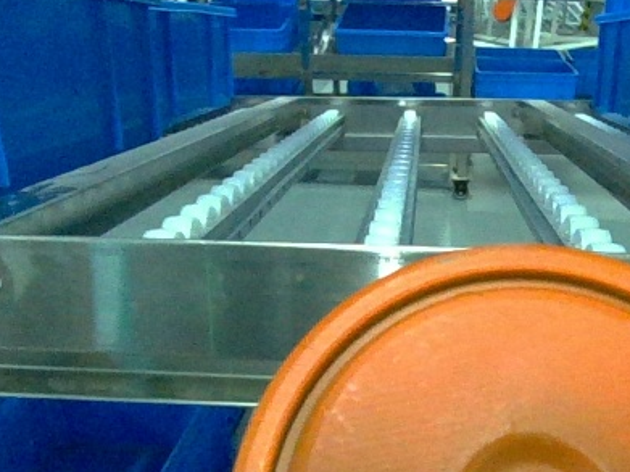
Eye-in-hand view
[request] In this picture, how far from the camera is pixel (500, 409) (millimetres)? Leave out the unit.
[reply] 74
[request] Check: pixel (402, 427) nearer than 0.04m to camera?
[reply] No.
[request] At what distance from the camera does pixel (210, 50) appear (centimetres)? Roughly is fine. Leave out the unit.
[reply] 112
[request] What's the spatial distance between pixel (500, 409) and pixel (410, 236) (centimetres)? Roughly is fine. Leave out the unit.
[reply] 41
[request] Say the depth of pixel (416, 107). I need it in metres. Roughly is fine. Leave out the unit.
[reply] 1.27
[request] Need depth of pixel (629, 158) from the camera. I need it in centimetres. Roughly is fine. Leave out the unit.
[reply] 64
